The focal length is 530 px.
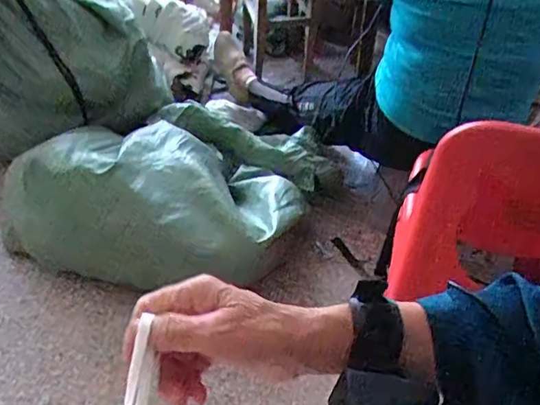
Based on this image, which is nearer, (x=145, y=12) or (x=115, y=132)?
(x=115, y=132)

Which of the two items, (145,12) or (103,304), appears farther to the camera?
(145,12)

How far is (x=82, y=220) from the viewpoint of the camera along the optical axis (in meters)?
1.122

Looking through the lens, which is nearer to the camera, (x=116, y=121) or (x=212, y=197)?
(x=212, y=197)

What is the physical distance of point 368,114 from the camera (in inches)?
50.91

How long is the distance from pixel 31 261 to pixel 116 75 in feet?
1.592

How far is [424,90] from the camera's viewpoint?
1080 mm

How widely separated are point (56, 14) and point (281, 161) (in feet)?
2.150

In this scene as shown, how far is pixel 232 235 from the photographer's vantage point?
1.059 m

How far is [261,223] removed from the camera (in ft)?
3.646

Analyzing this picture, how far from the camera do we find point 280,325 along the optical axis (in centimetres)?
35.2

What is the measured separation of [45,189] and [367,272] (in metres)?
0.717

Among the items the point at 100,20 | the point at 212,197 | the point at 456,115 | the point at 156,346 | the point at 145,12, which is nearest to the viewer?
the point at 156,346

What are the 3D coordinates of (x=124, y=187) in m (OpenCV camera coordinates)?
(-0.285, -0.029, 1.054)

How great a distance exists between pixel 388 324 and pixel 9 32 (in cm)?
117.9

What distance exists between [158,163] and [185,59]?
0.780 metres

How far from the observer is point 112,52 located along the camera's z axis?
1.330 m

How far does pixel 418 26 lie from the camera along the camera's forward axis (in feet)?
3.153

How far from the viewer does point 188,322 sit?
1.145 feet

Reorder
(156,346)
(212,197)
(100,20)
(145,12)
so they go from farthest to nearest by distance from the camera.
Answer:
1. (145,12)
2. (100,20)
3. (212,197)
4. (156,346)

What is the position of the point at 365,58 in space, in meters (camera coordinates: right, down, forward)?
(0.324, -0.488, 1.803)

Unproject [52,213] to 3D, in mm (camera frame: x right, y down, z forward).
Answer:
(-461, 23, 1143)

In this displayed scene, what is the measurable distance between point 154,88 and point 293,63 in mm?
714
